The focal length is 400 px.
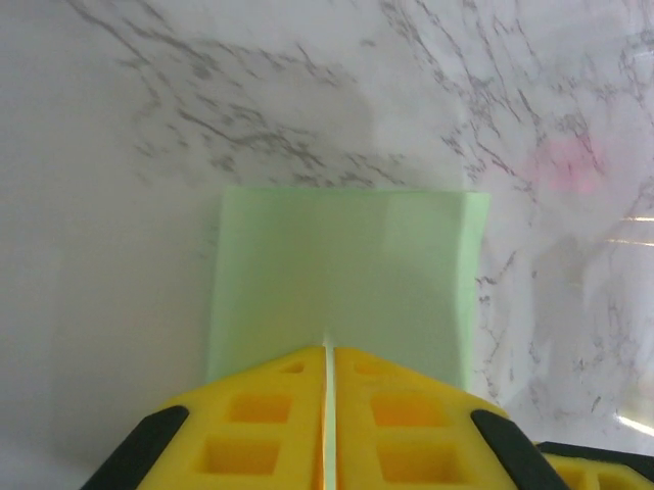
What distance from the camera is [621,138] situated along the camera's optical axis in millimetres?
224

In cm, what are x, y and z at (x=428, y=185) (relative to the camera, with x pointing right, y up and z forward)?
(3.0, 1.7, 11.7)

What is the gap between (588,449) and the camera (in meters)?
0.130

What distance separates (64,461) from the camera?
0.211ft

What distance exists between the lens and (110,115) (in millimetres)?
64

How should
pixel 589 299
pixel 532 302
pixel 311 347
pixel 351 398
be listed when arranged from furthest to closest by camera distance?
pixel 589 299 > pixel 532 302 > pixel 311 347 > pixel 351 398

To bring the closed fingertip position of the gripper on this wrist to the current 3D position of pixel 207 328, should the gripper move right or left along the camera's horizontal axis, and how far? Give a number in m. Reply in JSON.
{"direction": "left", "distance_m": 0.024}

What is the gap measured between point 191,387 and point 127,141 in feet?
0.153

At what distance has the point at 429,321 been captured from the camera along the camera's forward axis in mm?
123

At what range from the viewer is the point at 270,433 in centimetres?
5.7

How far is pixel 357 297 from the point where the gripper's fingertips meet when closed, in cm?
1.9

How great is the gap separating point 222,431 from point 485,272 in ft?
0.368

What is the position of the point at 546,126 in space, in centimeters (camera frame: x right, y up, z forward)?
(9.0, 4.8, 16.3)

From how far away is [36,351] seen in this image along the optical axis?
61 millimetres

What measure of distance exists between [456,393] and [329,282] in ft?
0.128

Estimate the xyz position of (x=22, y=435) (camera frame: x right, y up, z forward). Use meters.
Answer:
(-0.046, -0.029, 0.061)

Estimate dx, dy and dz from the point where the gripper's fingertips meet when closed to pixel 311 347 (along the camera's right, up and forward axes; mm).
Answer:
(-4, 7, -7)

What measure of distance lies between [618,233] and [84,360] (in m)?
0.275

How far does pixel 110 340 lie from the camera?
0.220 feet

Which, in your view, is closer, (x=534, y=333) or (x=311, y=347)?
(x=311, y=347)

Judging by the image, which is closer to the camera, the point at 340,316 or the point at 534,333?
the point at 340,316

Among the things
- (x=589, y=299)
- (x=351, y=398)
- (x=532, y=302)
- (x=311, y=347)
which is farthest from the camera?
(x=589, y=299)

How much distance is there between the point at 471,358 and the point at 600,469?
48 millimetres

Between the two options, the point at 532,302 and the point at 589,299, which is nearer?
the point at 532,302

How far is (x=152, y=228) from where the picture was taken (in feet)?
0.229

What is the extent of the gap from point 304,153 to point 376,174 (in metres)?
0.023

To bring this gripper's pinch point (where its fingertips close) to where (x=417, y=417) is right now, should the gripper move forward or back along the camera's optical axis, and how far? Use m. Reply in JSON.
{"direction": "back", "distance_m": 0.025}
